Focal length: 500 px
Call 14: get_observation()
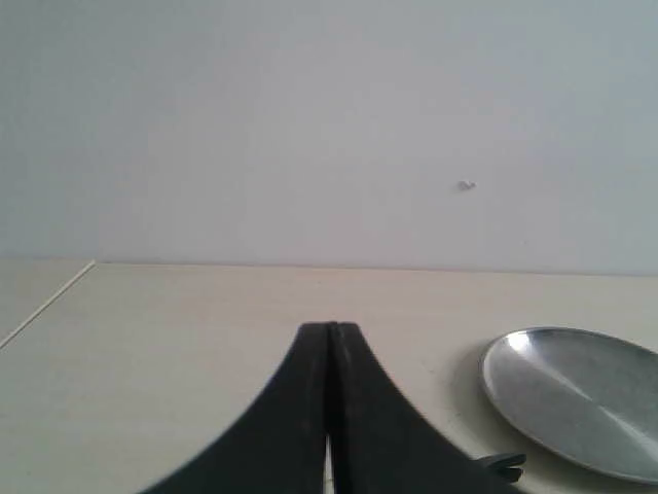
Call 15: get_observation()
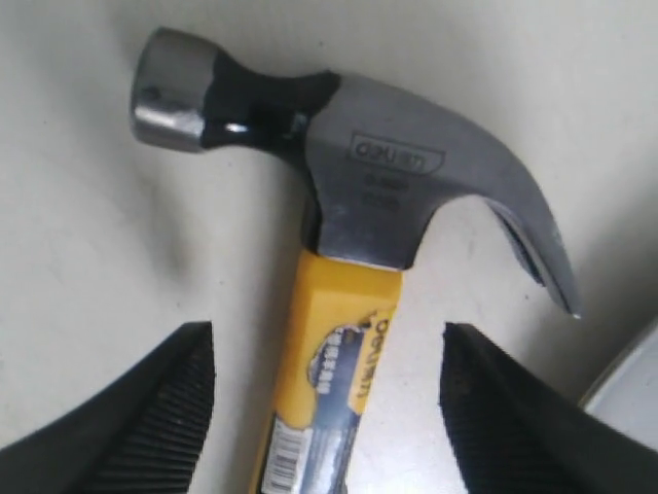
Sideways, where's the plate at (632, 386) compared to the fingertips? Should be 91 mm to the right.
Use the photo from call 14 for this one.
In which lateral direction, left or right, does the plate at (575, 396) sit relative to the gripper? That's right.
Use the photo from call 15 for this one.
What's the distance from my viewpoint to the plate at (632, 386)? Roughly 156 mm.
